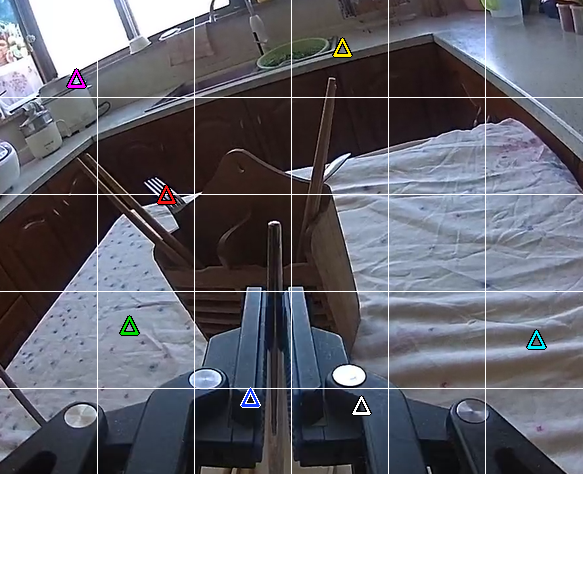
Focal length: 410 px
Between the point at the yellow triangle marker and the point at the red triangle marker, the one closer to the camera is the point at the red triangle marker.
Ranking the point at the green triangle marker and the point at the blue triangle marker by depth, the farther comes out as the point at the green triangle marker.
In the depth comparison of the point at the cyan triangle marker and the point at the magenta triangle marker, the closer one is the point at the cyan triangle marker.
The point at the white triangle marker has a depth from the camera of 74mm.
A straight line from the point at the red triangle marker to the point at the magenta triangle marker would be 1844mm long.
